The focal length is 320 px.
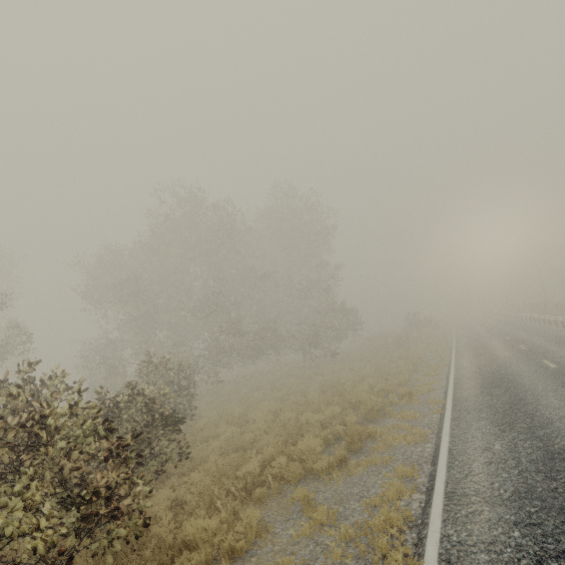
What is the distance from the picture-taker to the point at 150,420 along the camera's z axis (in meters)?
9.18

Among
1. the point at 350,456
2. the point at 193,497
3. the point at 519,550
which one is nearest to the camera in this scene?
the point at 519,550

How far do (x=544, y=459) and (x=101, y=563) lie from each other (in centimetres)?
766

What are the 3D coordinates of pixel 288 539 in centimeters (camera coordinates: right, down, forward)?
(11, 421, 527)

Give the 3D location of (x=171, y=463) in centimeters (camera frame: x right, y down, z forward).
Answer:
(-316, 517, 929)

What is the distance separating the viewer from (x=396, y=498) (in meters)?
5.68

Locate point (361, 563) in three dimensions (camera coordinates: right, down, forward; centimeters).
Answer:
(110, 388, 439)

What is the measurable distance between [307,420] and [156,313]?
17759mm

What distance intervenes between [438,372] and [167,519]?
13.7 meters

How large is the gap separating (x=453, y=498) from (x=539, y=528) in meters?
1.28

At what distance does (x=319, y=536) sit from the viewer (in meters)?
5.17

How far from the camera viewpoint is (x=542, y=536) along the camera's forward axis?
3854mm

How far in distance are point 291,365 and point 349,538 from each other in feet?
88.3

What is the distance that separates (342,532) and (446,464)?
2.71m

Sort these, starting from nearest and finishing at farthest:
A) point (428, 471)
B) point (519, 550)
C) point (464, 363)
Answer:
point (519, 550) → point (428, 471) → point (464, 363)

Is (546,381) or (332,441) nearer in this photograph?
(332,441)

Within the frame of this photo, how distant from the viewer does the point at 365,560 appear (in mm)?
4430

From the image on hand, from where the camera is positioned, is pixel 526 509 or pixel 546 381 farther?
pixel 546 381

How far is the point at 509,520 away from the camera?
14.0 ft

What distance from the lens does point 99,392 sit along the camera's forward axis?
8.87 metres
